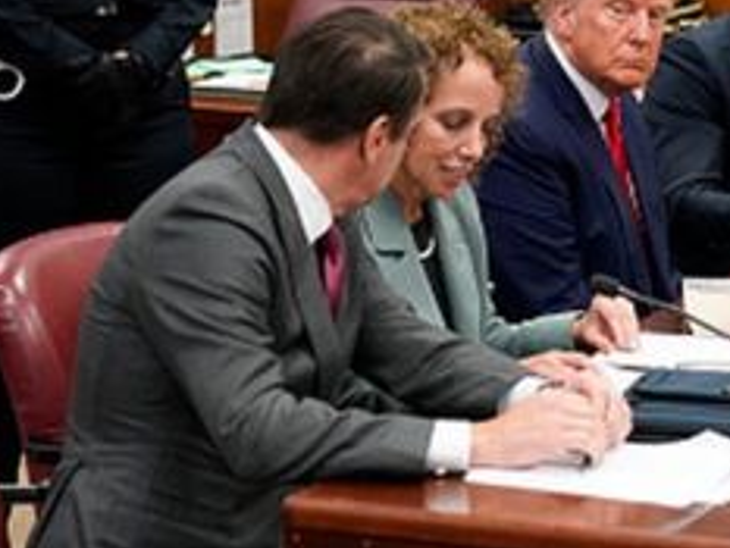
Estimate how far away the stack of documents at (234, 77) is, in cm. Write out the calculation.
Endpoints: (186, 72), (272, 72)
Real size ≈ 20.7 cm
Size in pixels = 272 − 186 = 86 px
Focal length ≈ 3070 px
Depth = focal length × real size ÷ size in pixels = 3070 × 20.7 ÷ 86 = 738.9 cm
